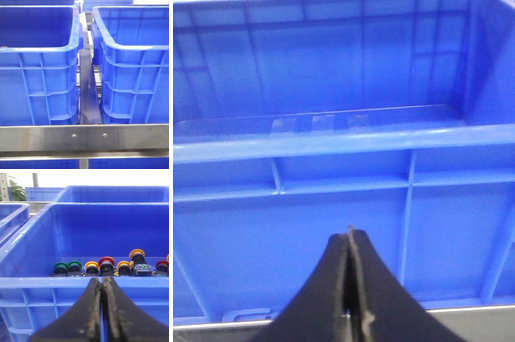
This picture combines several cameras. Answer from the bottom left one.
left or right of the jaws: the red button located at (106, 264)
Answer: I'm going with right.
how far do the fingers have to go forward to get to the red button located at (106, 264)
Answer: About 27.7 cm along the axis.
